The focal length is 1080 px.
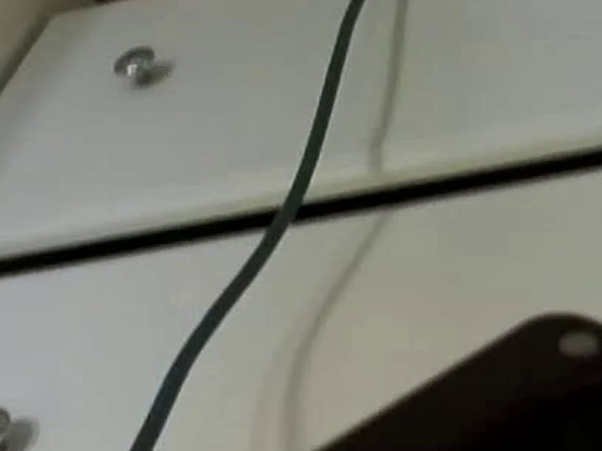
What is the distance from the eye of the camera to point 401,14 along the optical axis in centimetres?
75.9

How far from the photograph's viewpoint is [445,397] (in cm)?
11.2

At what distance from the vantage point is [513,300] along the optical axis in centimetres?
55.5

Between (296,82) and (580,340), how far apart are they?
636 mm

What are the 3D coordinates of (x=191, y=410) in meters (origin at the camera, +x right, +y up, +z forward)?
(-0.053, -0.094, 0.593)

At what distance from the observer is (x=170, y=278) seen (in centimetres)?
67.4

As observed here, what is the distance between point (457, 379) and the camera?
0.378 ft

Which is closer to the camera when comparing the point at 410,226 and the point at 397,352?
the point at 397,352

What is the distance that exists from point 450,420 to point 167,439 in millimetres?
490

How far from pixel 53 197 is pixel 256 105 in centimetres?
14.0

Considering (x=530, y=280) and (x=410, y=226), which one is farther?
(x=410, y=226)

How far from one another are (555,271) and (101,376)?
25.6cm

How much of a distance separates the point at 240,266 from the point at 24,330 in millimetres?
133

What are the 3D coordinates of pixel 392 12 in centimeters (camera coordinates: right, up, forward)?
(6.4, 15.0, 76.3)

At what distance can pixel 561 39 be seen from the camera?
66.6 cm

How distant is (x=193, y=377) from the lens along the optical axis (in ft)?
1.998

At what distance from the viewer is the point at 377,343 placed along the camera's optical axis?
573 millimetres

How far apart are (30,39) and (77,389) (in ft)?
1.295

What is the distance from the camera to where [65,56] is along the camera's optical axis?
2.919 feet

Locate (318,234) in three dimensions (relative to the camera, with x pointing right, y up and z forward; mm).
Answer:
(12, -5, 654)
